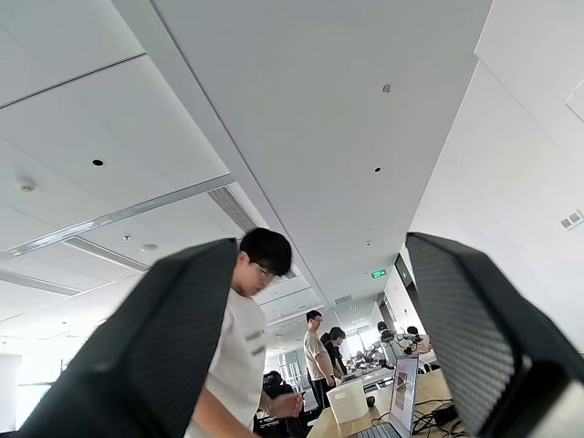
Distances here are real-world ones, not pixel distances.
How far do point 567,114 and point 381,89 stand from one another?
676mm

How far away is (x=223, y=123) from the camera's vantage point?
3.918 feet

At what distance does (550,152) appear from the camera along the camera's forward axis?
1.04m

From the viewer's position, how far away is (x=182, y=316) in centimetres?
6.6

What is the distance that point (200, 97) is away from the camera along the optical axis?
107.7 cm

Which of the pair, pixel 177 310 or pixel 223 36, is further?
pixel 223 36

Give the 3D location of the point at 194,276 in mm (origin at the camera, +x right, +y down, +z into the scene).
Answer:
(-28, 11, 72)

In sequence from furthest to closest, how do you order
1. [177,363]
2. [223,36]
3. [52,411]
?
[223,36]
[177,363]
[52,411]

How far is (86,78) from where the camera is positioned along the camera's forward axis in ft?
3.20

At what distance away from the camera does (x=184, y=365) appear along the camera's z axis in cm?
6.6

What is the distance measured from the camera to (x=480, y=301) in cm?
5.9

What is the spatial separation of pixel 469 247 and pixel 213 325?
0.246 ft

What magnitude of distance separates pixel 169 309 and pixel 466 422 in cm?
7.4

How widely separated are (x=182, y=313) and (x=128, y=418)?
0.02 m

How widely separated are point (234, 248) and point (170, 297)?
0.133ft

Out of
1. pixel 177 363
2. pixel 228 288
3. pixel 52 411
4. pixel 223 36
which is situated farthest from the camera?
pixel 223 36

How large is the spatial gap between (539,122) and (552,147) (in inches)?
4.13

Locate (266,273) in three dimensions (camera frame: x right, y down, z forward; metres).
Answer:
(-0.135, 0.150, 1.051)

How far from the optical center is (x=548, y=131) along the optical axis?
1012 mm

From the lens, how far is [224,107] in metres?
1.13

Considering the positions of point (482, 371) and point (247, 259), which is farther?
point (247, 259)

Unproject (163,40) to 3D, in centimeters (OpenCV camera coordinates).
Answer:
(-45.0, -62.8, 89.5)

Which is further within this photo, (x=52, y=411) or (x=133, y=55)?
(x=133, y=55)
